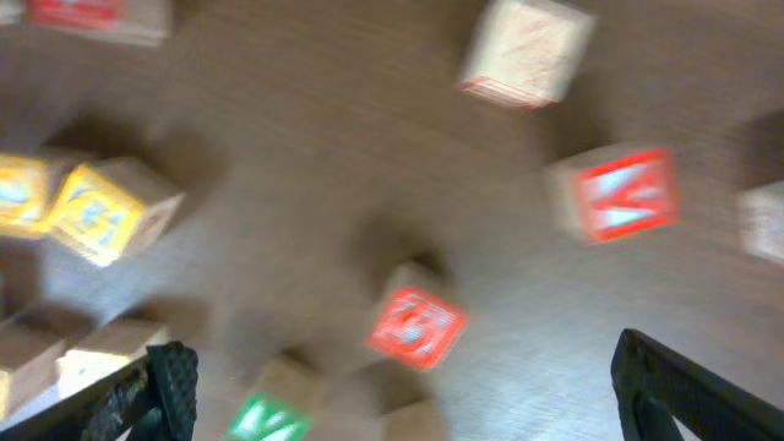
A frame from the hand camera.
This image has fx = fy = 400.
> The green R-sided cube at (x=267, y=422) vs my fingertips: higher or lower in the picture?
lower
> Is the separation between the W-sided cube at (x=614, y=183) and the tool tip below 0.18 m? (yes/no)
yes
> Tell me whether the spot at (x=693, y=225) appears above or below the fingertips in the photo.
above
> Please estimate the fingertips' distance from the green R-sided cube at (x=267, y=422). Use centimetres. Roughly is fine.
approx. 12 cm
